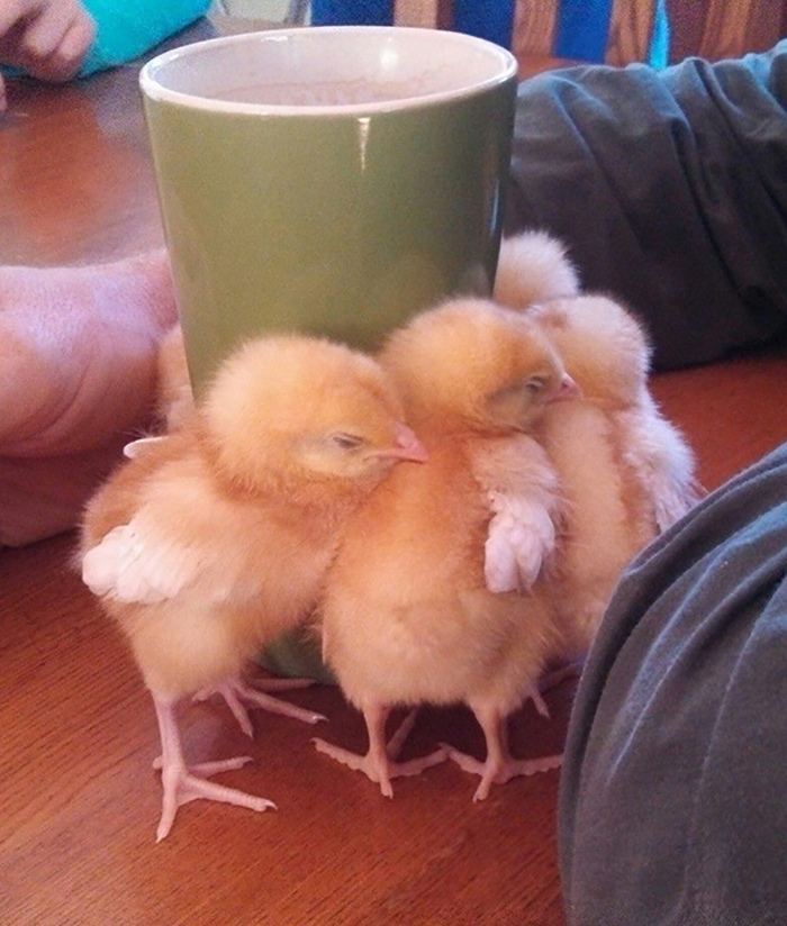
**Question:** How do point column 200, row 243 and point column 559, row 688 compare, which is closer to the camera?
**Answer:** point column 200, row 243

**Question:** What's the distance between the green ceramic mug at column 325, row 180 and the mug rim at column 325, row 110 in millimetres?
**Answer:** 17

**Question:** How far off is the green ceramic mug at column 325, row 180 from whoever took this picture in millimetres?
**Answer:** 354

